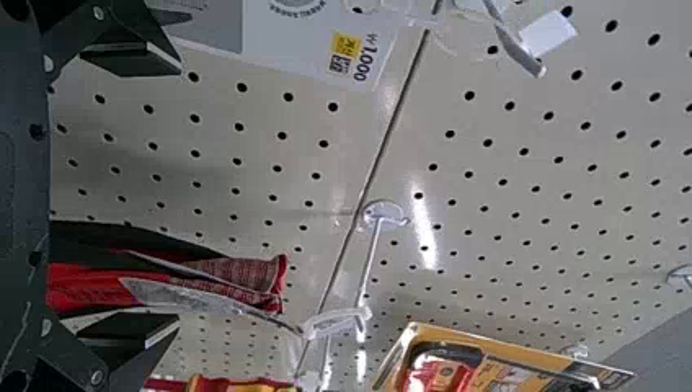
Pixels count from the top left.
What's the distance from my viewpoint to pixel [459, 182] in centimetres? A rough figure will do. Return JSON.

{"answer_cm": 27}

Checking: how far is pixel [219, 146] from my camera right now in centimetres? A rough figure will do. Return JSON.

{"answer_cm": 25}

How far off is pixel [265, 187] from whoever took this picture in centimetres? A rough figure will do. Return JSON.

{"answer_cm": 27}

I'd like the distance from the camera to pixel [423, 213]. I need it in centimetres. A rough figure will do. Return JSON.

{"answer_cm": 29}

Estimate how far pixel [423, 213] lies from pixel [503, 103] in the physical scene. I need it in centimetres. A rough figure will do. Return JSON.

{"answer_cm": 11}

